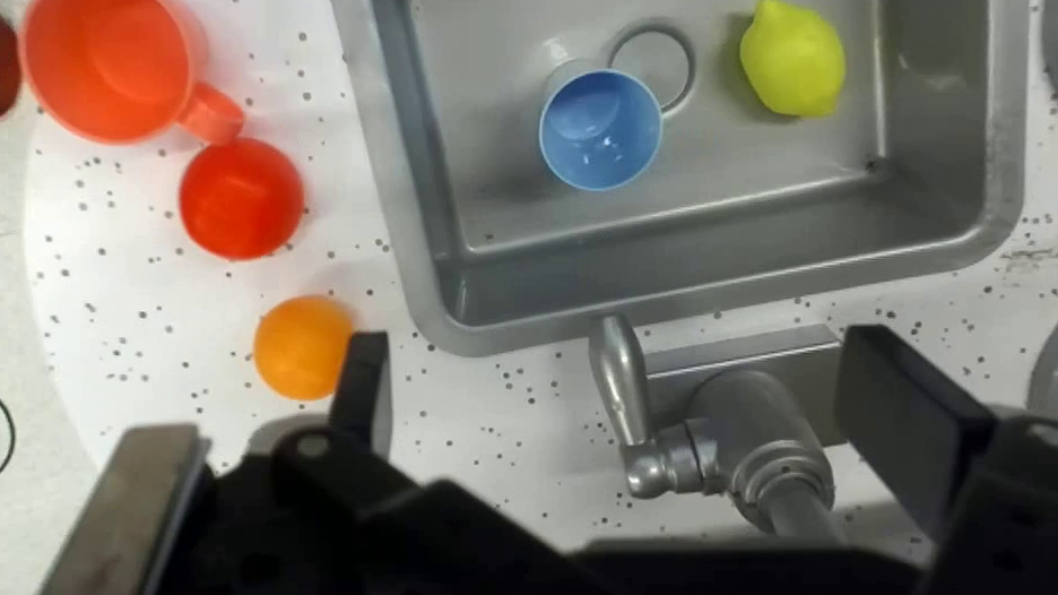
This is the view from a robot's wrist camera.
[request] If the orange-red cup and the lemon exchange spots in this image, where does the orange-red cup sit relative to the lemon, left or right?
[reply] right
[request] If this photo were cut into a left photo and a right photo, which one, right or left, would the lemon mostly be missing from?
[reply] left
